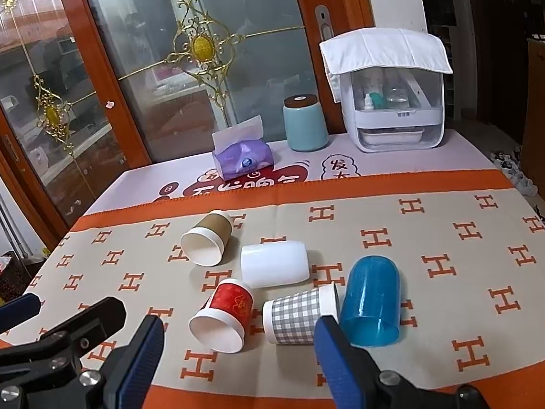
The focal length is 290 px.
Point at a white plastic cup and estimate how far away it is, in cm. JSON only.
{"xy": [275, 264], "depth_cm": 39.4}
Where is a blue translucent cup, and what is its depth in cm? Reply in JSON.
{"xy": [372, 300], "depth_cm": 29.2}
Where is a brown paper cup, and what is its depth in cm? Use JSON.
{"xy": [207, 236], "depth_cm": 45.6}
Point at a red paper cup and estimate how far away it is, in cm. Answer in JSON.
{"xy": [222, 315], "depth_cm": 33.2}
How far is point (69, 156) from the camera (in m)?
1.105
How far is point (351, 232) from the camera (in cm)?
46.6
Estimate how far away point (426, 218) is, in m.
0.436
